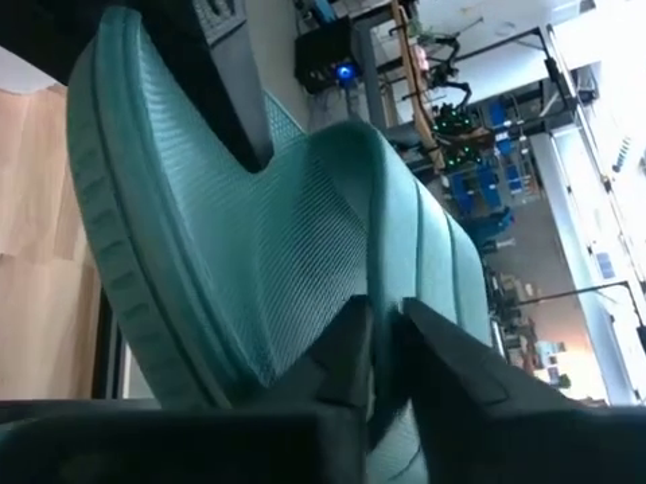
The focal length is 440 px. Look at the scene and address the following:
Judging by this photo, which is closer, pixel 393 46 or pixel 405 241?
pixel 405 241

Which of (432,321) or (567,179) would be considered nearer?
(432,321)

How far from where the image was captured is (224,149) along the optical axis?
0.351ft

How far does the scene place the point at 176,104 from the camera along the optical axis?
0.306 feet

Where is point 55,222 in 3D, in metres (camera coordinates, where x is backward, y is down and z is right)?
(-0.441, -0.019, -0.258)

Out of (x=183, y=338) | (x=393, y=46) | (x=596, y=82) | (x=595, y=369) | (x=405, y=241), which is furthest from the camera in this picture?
(x=596, y=82)

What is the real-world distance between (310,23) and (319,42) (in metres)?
0.603

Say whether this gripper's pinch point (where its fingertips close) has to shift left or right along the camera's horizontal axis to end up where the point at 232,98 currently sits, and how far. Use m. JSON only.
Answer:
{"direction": "left", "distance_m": 0.038}

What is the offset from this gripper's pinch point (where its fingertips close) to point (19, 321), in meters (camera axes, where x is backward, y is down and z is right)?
(-0.281, 0.051, -0.275)

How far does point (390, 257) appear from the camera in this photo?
0.107 meters

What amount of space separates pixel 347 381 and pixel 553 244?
17.204ft

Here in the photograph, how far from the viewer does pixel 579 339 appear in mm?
4057

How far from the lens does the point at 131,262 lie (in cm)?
7.8

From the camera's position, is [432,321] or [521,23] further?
[521,23]

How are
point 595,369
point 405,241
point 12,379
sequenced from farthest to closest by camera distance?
1. point 595,369
2. point 12,379
3. point 405,241

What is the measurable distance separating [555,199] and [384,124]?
8.398 ft

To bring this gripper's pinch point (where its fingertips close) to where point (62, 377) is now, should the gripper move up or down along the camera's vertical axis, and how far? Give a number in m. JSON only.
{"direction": "down", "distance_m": 0.104}

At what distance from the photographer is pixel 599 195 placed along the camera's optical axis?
4539mm

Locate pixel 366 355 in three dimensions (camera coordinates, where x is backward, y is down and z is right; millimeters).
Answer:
(-78, 20, 8)

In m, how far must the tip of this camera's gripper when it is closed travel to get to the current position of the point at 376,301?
0.012

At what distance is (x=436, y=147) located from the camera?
3389 millimetres

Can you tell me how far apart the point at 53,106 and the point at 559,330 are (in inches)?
181.12

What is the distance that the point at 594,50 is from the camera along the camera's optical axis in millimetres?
4363

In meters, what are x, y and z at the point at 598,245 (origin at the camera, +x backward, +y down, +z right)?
(-4.447, 0.037, 2.925)

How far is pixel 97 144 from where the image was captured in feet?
0.261

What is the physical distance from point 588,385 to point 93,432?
483.5 centimetres

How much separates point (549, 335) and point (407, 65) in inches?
114.23
